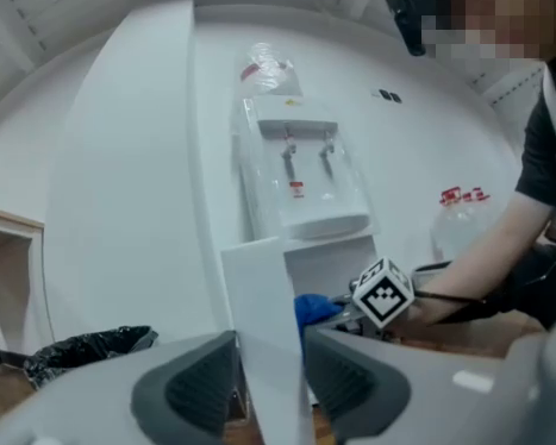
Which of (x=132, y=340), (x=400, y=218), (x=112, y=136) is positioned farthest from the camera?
(x=400, y=218)

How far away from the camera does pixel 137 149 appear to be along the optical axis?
16.21 inches

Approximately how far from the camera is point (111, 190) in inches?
14.47

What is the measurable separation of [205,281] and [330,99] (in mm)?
1121

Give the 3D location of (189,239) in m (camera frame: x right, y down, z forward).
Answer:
(-0.205, 0.038, 0.387)

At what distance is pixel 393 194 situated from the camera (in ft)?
2.82

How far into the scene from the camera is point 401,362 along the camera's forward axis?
0.06 metres

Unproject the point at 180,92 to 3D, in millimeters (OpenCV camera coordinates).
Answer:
(-311, -448, 489)

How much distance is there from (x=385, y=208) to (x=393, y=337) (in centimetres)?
72.4

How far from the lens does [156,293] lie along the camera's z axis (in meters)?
0.34

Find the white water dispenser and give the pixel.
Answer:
[297,181]

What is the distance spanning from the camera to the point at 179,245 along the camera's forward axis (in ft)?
1.24

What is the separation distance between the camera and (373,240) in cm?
47.9

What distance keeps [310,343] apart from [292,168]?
0.43 meters

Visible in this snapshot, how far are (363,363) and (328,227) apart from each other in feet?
1.12

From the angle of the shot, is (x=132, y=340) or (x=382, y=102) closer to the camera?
(x=132, y=340)

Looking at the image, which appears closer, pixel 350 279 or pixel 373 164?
pixel 350 279

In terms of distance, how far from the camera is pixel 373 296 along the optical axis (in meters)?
0.23
